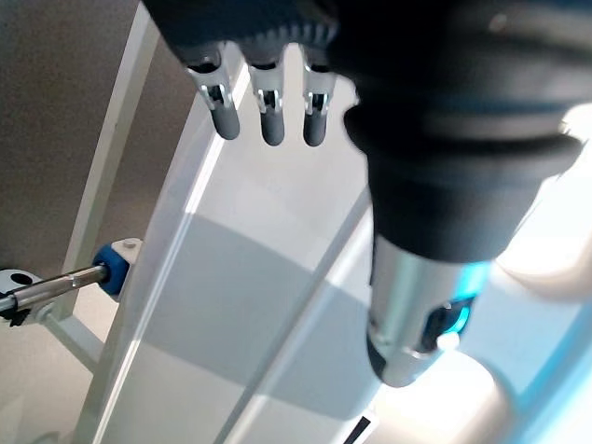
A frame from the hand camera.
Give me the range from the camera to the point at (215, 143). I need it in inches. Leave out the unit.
9.1

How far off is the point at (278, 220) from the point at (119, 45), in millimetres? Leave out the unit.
531

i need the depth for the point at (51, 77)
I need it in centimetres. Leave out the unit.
48.1

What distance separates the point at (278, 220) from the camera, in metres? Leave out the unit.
0.221

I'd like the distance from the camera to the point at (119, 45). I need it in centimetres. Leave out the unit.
53.7

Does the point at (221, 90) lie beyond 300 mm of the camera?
No.

